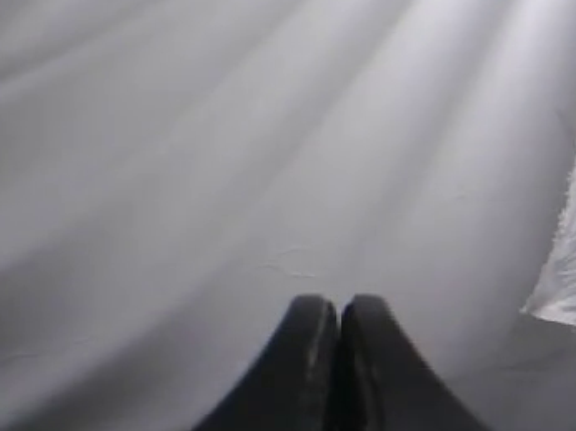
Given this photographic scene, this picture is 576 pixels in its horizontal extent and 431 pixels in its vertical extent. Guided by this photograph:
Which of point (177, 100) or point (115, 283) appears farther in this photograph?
point (115, 283)

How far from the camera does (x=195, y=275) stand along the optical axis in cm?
120.5

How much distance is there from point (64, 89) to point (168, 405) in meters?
0.496

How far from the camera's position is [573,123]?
0.981 metres

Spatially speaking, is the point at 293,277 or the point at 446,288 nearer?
the point at 446,288

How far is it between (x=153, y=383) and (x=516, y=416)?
52.9 cm

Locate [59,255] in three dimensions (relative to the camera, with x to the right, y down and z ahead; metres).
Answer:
(-0.347, 0.060, 1.274)

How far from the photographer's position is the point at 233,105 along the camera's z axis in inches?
44.66

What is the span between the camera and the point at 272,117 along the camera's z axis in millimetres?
1121

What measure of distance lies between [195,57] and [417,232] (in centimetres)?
39.2

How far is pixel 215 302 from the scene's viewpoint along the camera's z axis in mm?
1203

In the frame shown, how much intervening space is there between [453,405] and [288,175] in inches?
41.17

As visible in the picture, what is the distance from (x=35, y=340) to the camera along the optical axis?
1.315 meters

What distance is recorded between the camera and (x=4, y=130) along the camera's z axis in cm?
127.5

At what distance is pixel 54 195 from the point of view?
126.1cm

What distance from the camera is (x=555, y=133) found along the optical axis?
3.252 ft

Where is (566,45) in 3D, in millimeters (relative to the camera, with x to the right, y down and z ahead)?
(336, -204, 967)

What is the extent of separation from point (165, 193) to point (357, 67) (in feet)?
1.104

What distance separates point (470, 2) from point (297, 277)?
0.438 meters

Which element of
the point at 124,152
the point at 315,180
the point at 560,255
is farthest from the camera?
the point at 124,152

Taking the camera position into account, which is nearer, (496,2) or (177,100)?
(496,2)

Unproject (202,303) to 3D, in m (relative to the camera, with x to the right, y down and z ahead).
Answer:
(-0.124, 0.128, 1.210)

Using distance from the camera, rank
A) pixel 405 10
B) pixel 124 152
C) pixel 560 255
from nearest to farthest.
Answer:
pixel 560 255 → pixel 405 10 → pixel 124 152
